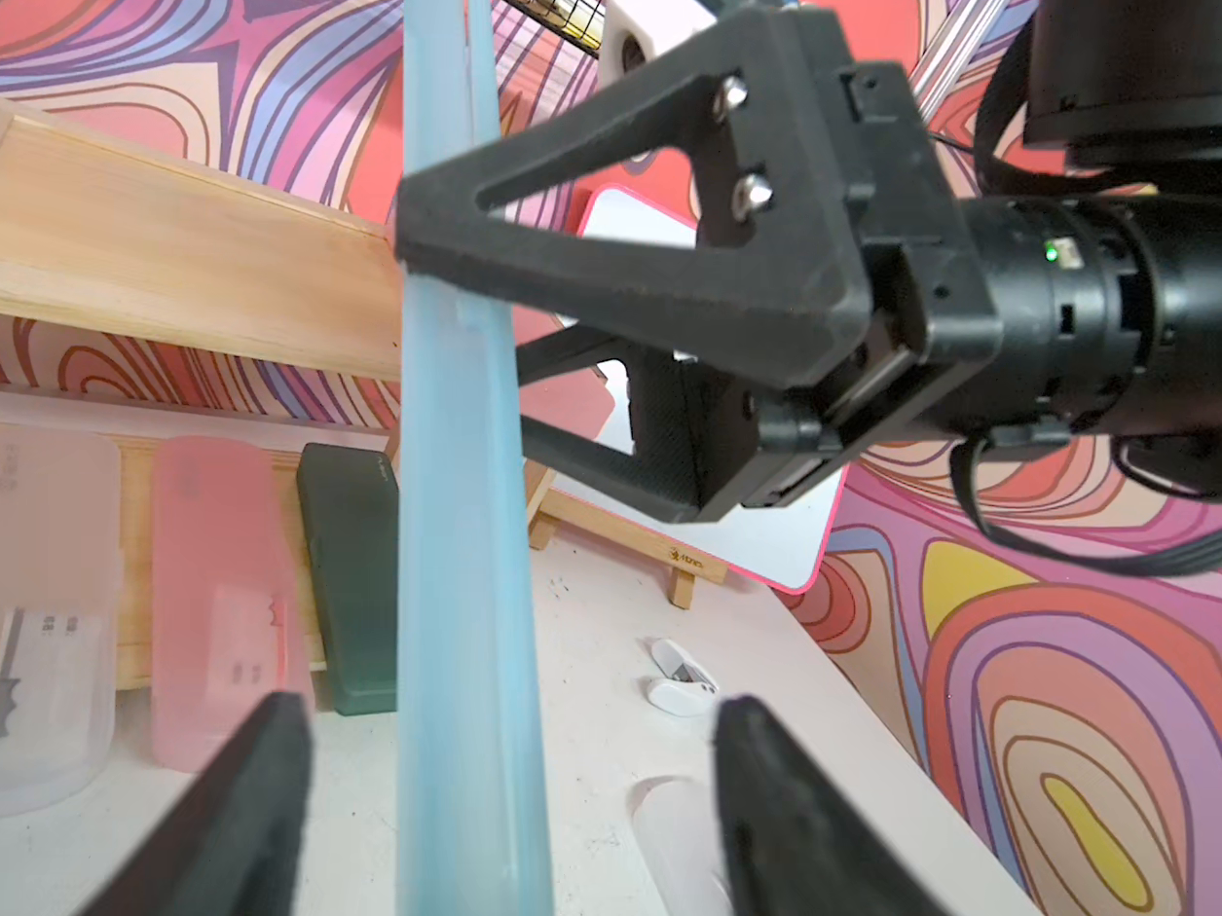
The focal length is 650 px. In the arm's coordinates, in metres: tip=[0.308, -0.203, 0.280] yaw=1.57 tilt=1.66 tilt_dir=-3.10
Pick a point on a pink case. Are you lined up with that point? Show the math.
Pink case: at (228, 630)
Where the gripper would land, going straight down: (434, 877)
Error right in the picture ~ -0.067 m
Error up in the picture ~ 0.208 m
Picture right, in the arm's axes = (cos(yaw), sin(yaw)) = (cos(1.57), sin(1.57)) = (0.001, 1.000)
Picture up, in the arm's axes = (-sin(yaw), cos(yaw)) = (-1.000, 0.001)
Move = error right * picture right + error up * picture up = -0.067 * (0.001, 1.000) + 0.208 * (-1.000, 0.001) = (-0.208, -0.067) m
Target = tip + move = (0.308, -0.203) + (-0.208, -0.067) = (0.100, -0.270) m
Distance to move = sqrt((-0.208)**2 + (-0.067)**2) = 0.219 m
Lined up (within 0.02 m)? 0.219 >= 0.02, so no
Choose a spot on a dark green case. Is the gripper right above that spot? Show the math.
Dark green case: at (345, 484)
Where the gripper would land, going straight down: (434, 877)
Error right in the picture ~ -0.041 m
Error up in the picture ~ 0.343 m
Picture right, in the arm's axes = (cos(yaw), sin(yaw)) = (cos(1.57), sin(1.57)) = (0.001, 1.000)
Picture up, in the arm's axes = (-sin(yaw), cos(yaw)) = (-1.000, 0.001)
Move = error right * picture right + error up * picture up = -0.041 * (0.001, 1.000) + 0.343 * (-1.000, 0.001) = (-0.343, -0.041) m
Target = tip + move = (0.308, -0.203) + (-0.343, -0.041) = (-0.035, -0.244) m
Distance to move = sqrt((-0.343)**2 + (-0.041)**2) = 0.345 m
Lined up (within 0.02 m)? 0.345 >= 0.02, so no
